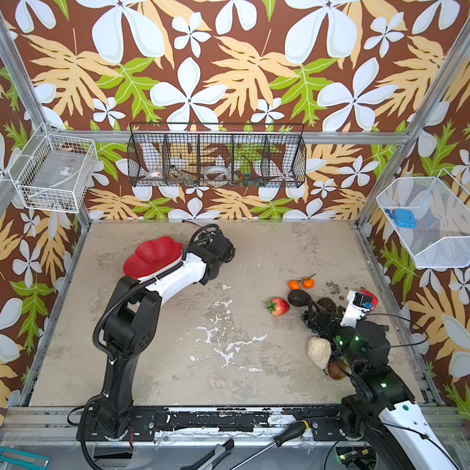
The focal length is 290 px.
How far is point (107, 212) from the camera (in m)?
1.23
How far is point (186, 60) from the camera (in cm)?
78.2
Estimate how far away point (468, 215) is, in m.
0.73
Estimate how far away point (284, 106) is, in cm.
88.2
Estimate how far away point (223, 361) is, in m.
0.86
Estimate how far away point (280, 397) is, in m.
0.81
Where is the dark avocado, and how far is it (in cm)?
(298, 298), 94.3 cm
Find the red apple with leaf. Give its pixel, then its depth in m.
(277, 306), 0.931 m
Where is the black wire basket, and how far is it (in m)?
(242, 156), 0.993 m
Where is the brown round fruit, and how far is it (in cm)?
(336, 372), 80.4 cm
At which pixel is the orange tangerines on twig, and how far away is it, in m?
(308, 282), 1.012 m
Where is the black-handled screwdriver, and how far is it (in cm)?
(291, 433), 73.0 cm
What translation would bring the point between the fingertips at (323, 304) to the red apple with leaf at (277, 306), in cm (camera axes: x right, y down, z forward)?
-9.9, 3.0, 12.7
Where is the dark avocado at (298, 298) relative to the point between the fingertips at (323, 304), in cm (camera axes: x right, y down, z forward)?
-2.7, 0.4, 13.9
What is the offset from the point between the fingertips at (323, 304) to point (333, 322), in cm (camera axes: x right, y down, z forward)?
-2.0, 2.3, -10.8
